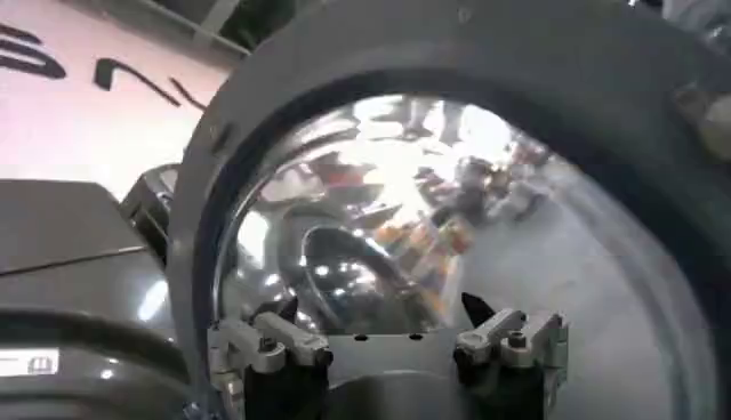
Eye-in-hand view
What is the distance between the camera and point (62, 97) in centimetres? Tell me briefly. Looks like 183 centimeters.
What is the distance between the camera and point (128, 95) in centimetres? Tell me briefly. Looks like 230 centimeters.
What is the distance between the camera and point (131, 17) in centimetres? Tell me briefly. Looks like 316 centimeters.
